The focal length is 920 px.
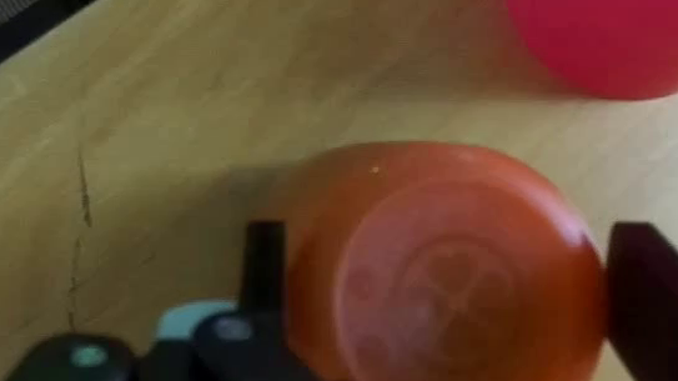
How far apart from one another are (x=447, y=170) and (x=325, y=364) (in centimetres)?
4.0

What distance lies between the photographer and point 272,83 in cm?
26.7

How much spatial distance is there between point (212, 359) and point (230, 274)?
146 mm

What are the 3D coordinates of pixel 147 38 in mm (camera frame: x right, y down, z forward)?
(-56, -45, 264)

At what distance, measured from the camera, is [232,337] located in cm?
12.0

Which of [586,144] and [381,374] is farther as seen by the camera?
[586,144]

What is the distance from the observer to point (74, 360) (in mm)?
110

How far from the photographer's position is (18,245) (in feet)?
0.833

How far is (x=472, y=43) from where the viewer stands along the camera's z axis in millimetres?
275

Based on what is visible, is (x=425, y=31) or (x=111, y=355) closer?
(x=111, y=355)

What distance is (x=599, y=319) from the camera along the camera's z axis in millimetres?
166

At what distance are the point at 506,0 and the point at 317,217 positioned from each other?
0.140 m

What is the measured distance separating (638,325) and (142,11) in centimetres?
17.0

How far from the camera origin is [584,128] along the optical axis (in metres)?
0.277

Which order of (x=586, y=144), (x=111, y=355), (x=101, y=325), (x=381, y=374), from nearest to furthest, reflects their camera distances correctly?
1. (x=111, y=355)
2. (x=381, y=374)
3. (x=101, y=325)
4. (x=586, y=144)

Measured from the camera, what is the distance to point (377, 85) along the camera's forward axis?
0.270 m

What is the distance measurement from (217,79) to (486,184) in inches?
4.80

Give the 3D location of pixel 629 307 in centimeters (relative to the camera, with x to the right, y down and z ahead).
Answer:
(4.9, 2.0, 15.9)

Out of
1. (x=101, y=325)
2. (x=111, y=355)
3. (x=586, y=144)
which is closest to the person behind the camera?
(x=111, y=355)

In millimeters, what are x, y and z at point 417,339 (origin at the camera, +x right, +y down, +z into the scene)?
(13, 25, 159)

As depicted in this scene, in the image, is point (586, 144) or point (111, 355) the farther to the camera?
point (586, 144)

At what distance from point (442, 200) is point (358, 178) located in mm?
15

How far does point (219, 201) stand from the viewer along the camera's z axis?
26.2 cm
